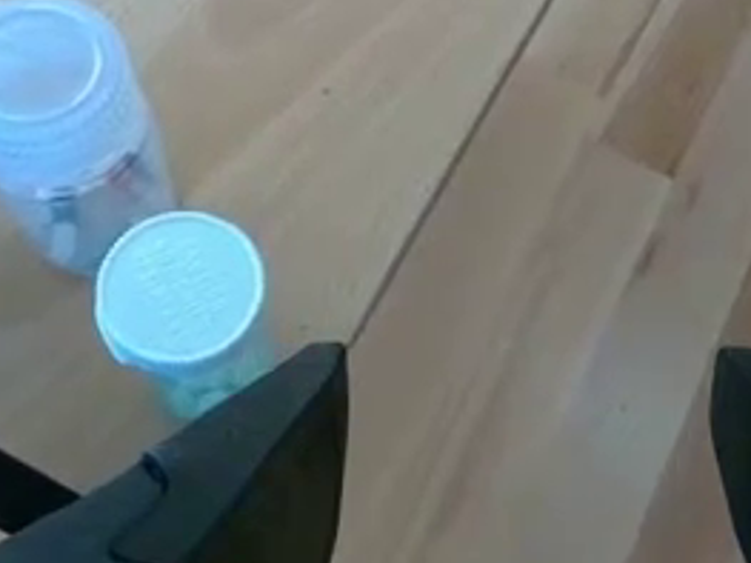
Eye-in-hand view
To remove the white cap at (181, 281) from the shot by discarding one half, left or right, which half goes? Left.
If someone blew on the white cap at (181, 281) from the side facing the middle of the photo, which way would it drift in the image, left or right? Left.
